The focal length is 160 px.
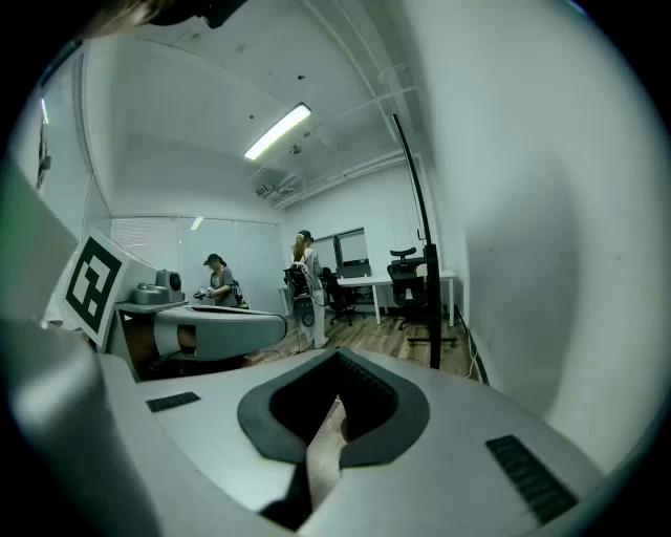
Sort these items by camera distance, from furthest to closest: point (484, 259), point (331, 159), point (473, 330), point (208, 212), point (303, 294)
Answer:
point (331, 159)
point (208, 212)
point (303, 294)
point (473, 330)
point (484, 259)

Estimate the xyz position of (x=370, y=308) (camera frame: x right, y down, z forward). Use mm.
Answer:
(710, 869, 3241)

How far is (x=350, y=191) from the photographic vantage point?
3.198 m

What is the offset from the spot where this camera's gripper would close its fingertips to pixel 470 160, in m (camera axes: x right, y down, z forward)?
(1.025, -0.870, 0.750)

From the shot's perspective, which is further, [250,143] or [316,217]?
[316,217]

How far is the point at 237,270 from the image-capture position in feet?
9.650

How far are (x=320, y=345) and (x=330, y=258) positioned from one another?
203.2 centimetres

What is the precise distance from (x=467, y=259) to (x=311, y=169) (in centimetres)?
364.3

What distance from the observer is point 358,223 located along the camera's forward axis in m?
3.182

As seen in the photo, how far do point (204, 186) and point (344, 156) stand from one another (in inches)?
121.10

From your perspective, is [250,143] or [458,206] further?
[250,143]

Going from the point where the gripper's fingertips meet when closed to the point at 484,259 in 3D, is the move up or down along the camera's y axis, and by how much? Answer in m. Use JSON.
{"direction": "up", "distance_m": 0.120}

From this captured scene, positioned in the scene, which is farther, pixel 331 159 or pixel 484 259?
pixel 331 159

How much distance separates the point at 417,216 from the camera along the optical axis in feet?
8.494

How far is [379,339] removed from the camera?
209.0cm

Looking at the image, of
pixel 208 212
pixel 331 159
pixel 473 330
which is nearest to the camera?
pixel 473 330

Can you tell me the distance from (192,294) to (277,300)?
1824mm

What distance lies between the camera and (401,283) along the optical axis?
217.1cm

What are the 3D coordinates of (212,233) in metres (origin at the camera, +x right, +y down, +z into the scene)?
(-2.451, -0.677, 2.608)

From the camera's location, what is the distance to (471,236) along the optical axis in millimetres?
1285

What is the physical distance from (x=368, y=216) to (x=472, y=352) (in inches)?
108.83

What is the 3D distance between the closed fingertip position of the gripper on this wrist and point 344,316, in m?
3.285

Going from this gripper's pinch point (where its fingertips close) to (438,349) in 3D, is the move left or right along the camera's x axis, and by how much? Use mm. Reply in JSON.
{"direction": "right", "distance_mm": 403}

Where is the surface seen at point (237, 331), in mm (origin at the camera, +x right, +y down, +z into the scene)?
(-84, 54, 115)

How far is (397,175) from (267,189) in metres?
2.924

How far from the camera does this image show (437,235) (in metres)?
2.478

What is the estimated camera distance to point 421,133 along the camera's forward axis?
2333 millimetres
